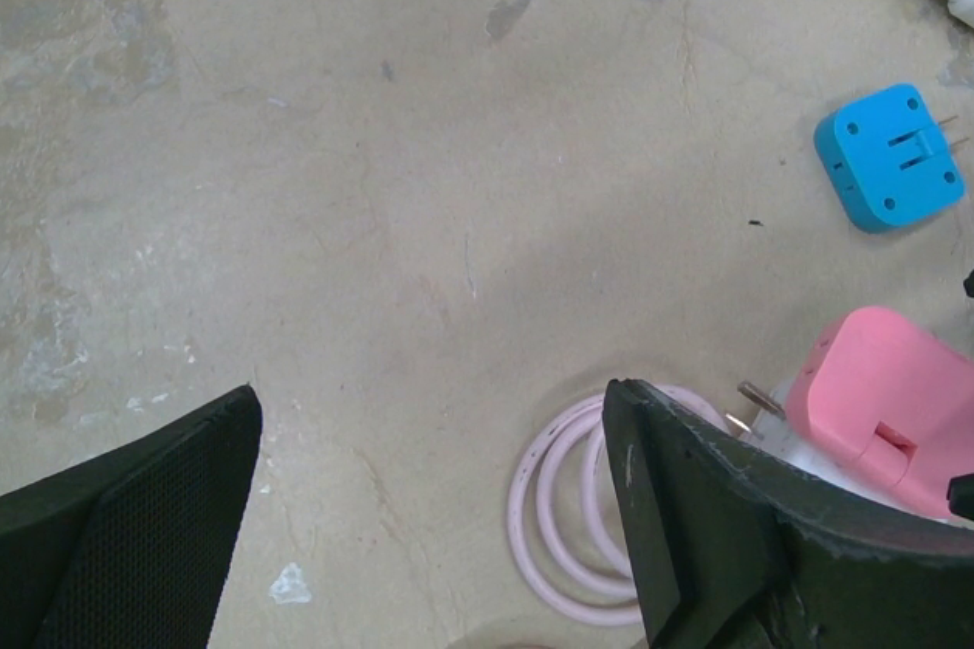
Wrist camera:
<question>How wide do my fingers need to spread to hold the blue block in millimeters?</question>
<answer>58 mm.</answer>
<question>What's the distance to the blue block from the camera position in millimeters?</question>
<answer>317 mm.</answer>
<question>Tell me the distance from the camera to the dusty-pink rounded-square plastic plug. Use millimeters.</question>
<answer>224 mm.</answer>
